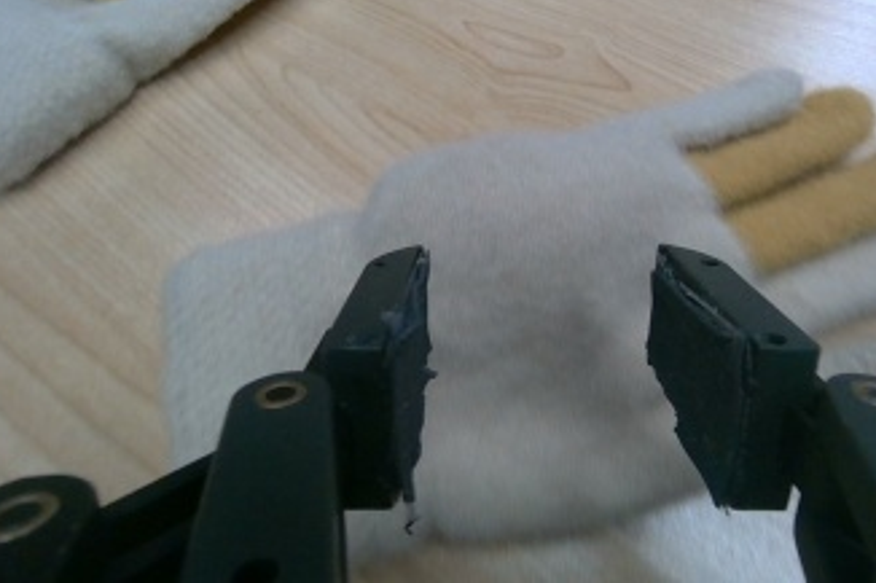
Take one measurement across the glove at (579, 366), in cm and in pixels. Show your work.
Real span ≈ 9.0 cm
Edge pixels: (526, 136), (615, 518)
Span in the image = √((615 - 526)² + (518 - 136)²) = 392 px
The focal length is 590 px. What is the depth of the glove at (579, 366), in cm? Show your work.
Distance from the camera = focal length × real span / span in the image = 590 × 9.0 / 392 = 13.5 cm
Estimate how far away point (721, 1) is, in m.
0.201
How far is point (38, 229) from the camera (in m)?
0.167
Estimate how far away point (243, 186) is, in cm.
17.1
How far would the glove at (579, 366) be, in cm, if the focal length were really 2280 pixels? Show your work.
Distance from the camera = focal length × real span / span in the image = 2280 × 9.0 / 392 = 52.3 cm
